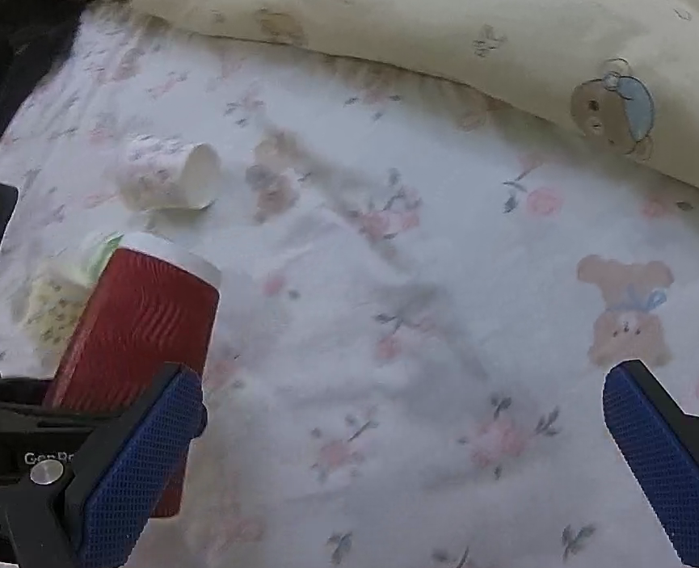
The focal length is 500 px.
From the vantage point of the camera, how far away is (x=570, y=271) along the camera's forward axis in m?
0.253

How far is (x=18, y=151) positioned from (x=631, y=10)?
738 mm

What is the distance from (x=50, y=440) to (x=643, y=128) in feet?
0.994

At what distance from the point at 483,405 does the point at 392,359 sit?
0.062 m

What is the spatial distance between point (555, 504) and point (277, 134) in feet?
1.087

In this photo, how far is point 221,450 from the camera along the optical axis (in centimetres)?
31.9

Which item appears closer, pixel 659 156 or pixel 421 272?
pixel 659 156

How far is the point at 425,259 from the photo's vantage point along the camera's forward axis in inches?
11.61

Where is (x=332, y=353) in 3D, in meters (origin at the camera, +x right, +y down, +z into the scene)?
(-0.011, 0.044, 0.313)

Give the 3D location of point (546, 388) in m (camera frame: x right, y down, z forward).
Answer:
(0.101, 0.056, 0.242)

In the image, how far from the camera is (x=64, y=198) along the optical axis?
493 millimetres

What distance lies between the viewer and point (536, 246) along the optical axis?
0.870 ft

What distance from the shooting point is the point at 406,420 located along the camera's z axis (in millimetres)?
277

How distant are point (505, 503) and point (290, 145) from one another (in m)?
0.296

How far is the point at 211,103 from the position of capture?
0.451 metres

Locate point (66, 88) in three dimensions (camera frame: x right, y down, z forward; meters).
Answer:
(-0.429, -0.272, 0.613)

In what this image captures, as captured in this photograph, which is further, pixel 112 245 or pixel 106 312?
pixel 112 245

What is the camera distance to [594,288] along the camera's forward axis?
0.244 metres

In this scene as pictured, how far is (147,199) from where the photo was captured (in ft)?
1.275

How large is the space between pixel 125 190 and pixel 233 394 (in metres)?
0.197

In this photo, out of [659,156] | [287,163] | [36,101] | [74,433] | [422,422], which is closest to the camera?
[74,433]

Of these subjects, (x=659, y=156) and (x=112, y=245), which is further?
(x=112, y=245)

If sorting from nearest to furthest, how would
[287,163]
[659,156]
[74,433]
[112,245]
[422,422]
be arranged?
[74,433], [659,156], [422,422], [112,245], [287,163]
